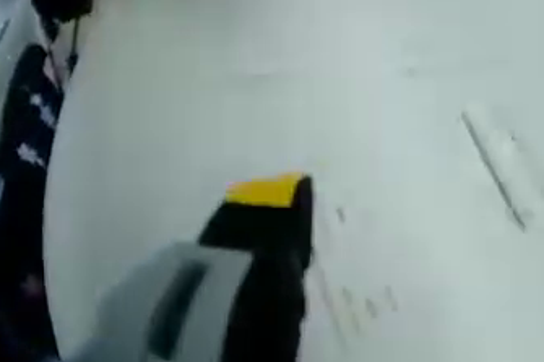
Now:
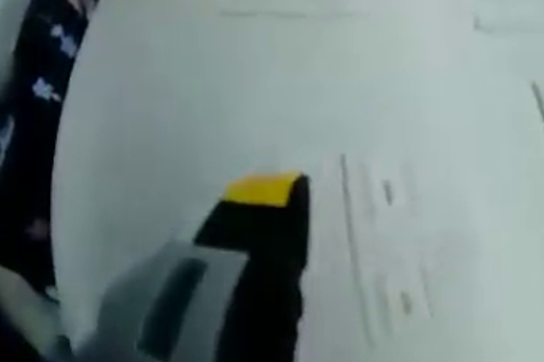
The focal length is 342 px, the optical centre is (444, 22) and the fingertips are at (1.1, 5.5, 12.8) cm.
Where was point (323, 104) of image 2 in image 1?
[277, 147]
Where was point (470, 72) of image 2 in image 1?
[403, 110]
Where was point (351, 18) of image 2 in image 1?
[295, 75]
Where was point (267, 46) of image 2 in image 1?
[225, 104]
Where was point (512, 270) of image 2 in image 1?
[466, 276]
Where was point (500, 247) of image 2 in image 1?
[451, 256]
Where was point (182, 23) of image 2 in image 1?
[151, 90]
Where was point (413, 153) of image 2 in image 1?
[359, 181]
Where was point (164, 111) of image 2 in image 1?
[139, 165]
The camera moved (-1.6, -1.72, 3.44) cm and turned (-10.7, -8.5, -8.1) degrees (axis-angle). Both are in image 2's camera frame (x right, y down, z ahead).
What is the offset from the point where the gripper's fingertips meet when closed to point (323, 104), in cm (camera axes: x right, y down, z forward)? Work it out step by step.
Same point in image 1: (277, 147)
Lens distortion: too large to triangulate
Depth by eye ≈ 18.1 cm
Right of the camera ≈ -6.8 cm
Down from the camera ≈ 4.7 cm
Offset = (right, down, depth) − fingertips = (-6.8, 4.7, 18.1) − (1.1, 5.5, 12.8) = (-7.9, -0.8, 5.3) cm
Is that point where the fingertips would close? no
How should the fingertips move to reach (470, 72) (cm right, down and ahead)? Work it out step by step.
Same point in image 1: (403, 110)
Lens distortion: too large to triangulate
Depth by eye ≈ 22.2 cm
Right of the camera = (x − centre x) × depth / focal length = (470 − 444) × 22.2 / 342 = 1.7 cm
Down from the camera = (y − centre y) × depth / focal length = (72 − 22) × 22.2 / 342 = 3.2 cm
Offset = (right, down, depth) − fingertips = (1.7, 3.2, 22.2) − (1.1, 5.5, 12.8) = (0.6, -2.3, 9.4) cm
Is that point where the fingertips would close? no
